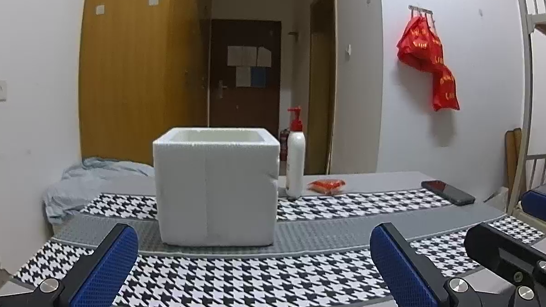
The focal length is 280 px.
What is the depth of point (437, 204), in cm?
54.6
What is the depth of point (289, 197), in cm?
63.2
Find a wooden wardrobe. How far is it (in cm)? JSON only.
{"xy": [145, 32], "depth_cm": 148.4}
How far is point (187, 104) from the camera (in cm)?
233.8
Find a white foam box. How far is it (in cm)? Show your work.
Pixel: (216, 178)
Edges: (155, 187), (276, 187)
Size in the image = 276 - 155 = 121 px
Actual size ≈ 17.4 cm
Depth = focal length × actual size / size in the image = 280 × 17.4 / 121 = 40.3 cm
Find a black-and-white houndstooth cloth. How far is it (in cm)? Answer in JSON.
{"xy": [191, 285], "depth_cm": 31.4}
